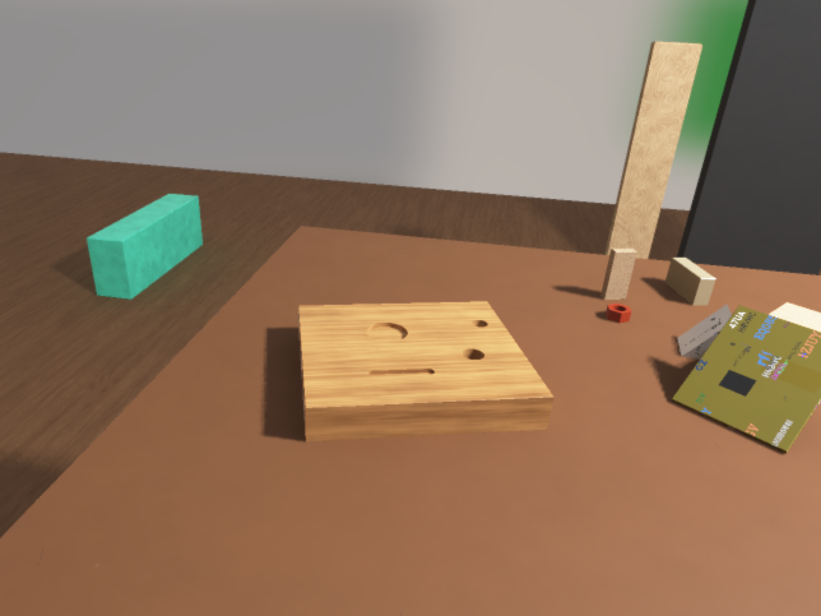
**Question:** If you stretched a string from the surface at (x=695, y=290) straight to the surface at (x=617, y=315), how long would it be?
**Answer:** 136 mm.

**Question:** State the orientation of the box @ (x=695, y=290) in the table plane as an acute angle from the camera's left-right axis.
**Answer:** 83°.

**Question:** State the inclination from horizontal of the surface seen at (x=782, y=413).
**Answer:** 35°.

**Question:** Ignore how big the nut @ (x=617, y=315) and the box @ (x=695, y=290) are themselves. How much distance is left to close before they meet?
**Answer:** 110 mm.

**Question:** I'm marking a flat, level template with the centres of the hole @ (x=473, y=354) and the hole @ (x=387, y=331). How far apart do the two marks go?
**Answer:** 93 mm.

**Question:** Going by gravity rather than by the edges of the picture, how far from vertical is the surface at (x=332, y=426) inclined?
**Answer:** 0°.

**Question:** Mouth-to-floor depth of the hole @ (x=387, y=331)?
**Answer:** 5 mm.

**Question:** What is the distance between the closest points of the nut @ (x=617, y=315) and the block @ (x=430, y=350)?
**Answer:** 162 mm.

